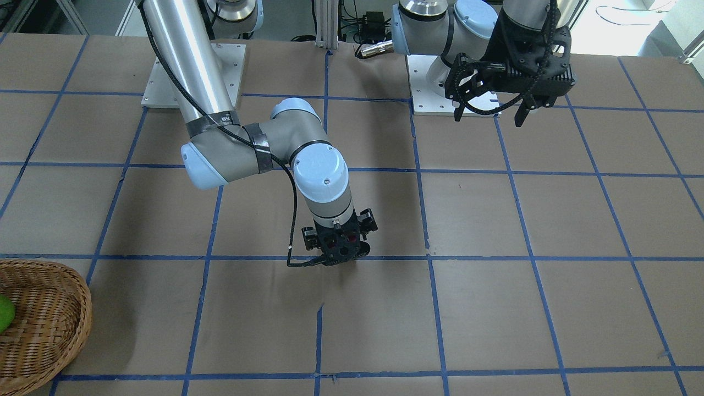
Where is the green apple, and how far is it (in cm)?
(7, 310), 71.7 cm
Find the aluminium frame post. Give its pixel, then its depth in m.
(327, 11), 1.090 m
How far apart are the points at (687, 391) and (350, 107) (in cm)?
97.7
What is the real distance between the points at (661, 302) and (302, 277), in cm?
78.6
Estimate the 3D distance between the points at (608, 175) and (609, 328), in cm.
40.6
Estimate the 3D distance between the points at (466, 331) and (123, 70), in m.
1.15
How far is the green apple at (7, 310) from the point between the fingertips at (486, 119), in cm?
92.1
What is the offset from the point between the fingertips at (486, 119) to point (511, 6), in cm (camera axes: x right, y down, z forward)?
-2.9, -8.9, -16.4
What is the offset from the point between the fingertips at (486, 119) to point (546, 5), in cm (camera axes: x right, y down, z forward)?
-0.2, -7.8, -18.6
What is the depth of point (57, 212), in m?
0.88
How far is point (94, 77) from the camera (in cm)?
109.0
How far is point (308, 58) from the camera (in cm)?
116.3
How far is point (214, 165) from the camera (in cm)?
56.9
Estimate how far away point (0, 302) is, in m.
0.71
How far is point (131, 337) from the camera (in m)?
0.75
